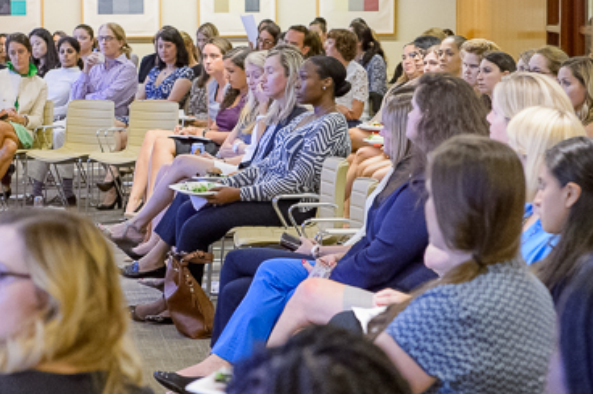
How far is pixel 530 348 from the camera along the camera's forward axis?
295cm

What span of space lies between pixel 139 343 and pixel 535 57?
3129 mm

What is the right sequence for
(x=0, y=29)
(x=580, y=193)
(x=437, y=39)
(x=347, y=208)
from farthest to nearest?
(x=0, y=29) → (x=437, y=39) → (x=347, y=208) → (x=580, y=193)

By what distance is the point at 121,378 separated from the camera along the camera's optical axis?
7.12ft

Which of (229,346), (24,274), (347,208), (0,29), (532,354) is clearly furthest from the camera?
(0,29)

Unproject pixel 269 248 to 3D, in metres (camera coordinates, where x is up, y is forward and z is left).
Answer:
(-0.22, 5.79, 0.12)

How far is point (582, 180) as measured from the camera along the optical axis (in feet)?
11.9

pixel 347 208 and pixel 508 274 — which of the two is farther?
pixel 347 208

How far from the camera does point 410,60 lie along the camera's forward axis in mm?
10449

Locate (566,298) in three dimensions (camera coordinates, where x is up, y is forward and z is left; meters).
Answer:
(-0.14, 1.86, -0.37)

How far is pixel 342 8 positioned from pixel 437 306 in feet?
42.9

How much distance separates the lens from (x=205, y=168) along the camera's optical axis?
7554 mm

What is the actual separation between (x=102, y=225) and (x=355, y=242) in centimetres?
464

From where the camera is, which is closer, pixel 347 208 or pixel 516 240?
pixel 516 240

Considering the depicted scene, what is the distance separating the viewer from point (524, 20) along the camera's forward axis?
13.8 meters

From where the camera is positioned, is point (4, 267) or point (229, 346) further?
point (229, 346)

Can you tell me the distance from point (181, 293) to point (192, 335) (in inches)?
8.9

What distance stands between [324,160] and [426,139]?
2138 millimetres

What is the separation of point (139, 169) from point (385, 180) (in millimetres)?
4372

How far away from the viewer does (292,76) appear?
270 inches

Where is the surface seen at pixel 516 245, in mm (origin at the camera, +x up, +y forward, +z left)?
(-107, 3003, -486)

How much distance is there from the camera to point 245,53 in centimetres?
930

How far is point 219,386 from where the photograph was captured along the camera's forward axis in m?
2.99
